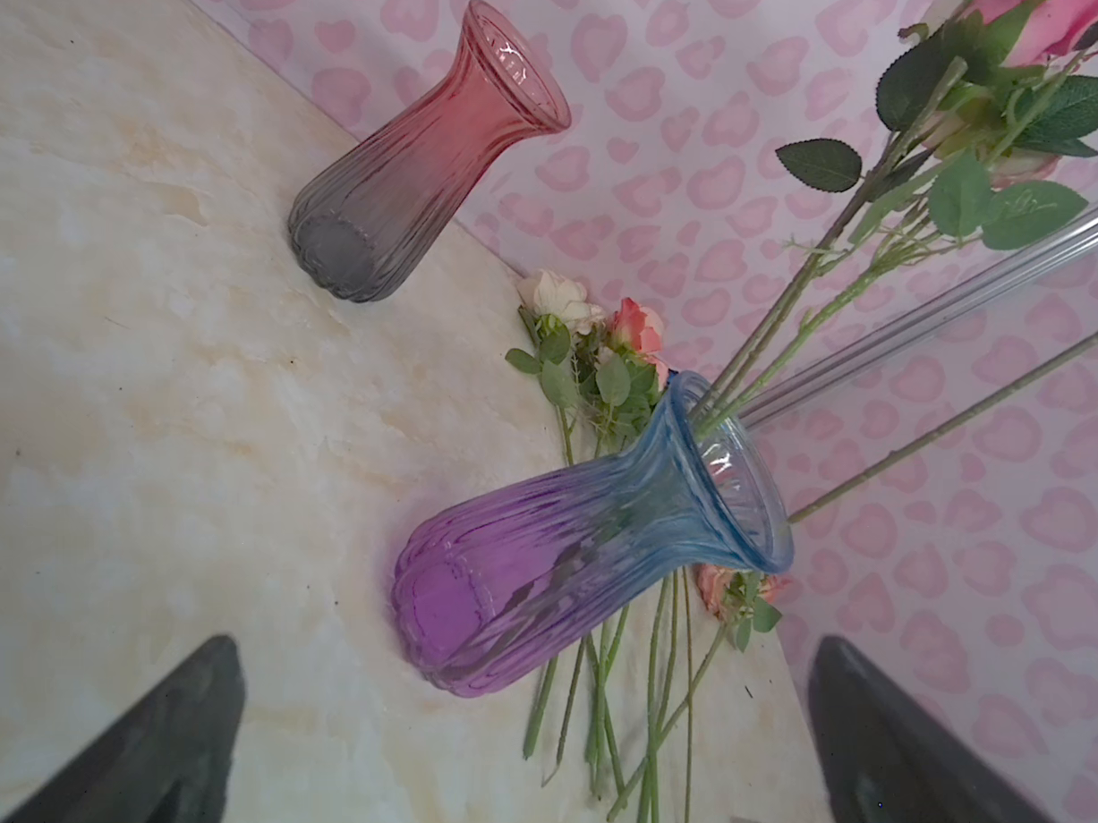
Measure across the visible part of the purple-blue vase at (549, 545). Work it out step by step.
True span ≈ 22.7 cm
Edge pixels: (395, 610), (759, 459)
Apparent span = √((759 - 395)² + (610 - 459)²) = 394 px
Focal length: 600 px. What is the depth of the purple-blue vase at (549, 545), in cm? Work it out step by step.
Distance from the camera = focal length · true span / apparent span = 600 · 22.7 / 394 = 34.6 cm
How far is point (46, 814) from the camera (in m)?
0.062
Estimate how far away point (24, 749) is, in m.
0.223
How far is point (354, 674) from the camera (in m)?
0.333
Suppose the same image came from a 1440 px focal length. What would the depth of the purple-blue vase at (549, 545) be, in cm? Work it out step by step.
Distance from the camera = focal length · true span / apparent span = 1440 · 22.7 / 394 = 83.0 cm
